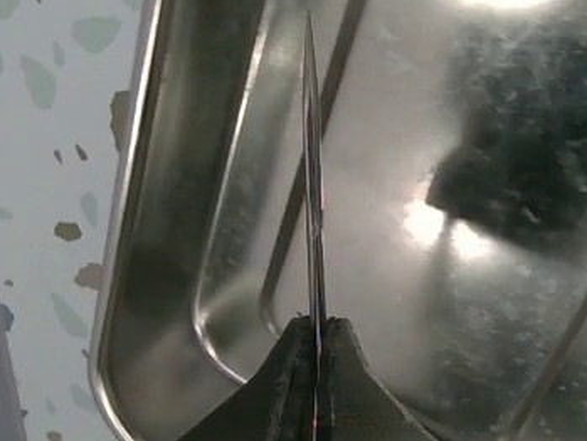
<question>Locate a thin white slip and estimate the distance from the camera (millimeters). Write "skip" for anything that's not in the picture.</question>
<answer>skip</answer>
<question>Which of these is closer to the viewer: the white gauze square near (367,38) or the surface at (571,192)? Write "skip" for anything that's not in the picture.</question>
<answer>skip</answer>
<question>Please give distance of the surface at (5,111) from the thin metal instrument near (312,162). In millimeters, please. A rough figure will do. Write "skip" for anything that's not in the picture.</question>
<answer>roughly 128 millimetres</answer>
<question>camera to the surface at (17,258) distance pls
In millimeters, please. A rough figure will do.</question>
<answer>Roughly 282 millimetres.</answer>
